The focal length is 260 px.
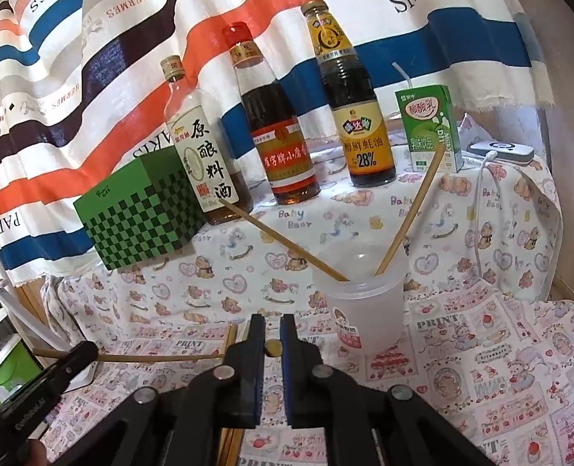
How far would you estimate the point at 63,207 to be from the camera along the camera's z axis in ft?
1.180

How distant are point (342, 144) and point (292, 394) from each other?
0.285 m

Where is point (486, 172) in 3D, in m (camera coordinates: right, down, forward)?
(0.248, -0.080, 0.244)

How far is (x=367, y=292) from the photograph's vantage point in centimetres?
20.6

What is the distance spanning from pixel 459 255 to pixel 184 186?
15.44 inches

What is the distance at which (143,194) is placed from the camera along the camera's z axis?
0.286 meters

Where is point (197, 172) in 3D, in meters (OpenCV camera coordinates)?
(-0.118, -0.082, 0.323)

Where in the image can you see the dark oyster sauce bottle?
[362, 138]

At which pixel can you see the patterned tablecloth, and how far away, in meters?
[484, 349], 0.187 meters

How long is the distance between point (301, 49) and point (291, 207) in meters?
0.205

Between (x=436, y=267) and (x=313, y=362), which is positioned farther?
(x=436, y=267)

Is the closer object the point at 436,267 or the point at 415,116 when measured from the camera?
the point at 415,116

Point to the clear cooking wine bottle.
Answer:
[206, 160]

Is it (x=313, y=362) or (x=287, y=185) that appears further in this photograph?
(x=287, y=185)

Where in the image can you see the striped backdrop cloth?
[62,54]

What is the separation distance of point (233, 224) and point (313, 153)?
0.567ft

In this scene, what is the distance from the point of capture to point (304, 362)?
82 millimetres

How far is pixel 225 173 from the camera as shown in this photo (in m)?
0.322

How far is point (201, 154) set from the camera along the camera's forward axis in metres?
0.312

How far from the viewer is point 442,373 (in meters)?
0.188

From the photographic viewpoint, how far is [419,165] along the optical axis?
0.963ft
